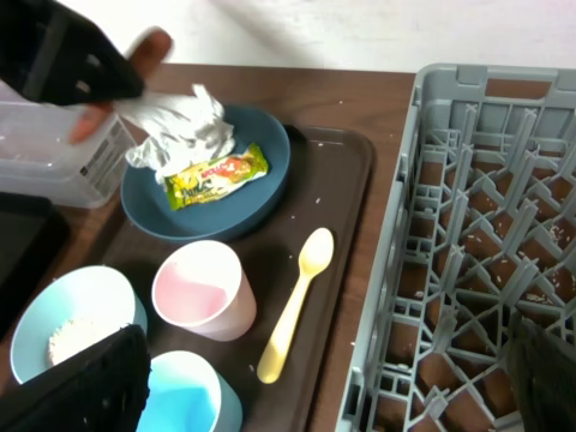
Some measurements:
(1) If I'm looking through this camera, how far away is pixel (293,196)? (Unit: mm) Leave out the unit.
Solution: 463
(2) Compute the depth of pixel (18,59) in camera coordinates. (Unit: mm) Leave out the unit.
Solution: 268
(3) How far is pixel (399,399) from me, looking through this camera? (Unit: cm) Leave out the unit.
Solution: 31.0
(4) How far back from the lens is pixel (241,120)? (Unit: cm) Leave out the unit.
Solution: 50.5
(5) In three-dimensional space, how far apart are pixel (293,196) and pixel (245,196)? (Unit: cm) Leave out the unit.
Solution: 5.7
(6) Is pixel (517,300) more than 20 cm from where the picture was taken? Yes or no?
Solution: yes
